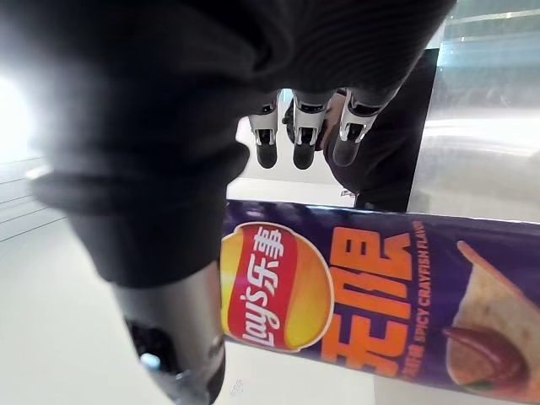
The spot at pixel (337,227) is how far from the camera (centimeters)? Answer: 10.1 cm
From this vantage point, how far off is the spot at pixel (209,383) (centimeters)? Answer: 7.8 cm
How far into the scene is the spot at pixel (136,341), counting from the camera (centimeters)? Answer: 7.1 cm
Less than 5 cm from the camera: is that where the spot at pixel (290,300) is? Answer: no
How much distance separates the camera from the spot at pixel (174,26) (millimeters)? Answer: 43 mm
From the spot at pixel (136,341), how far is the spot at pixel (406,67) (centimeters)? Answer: 11.1 cm
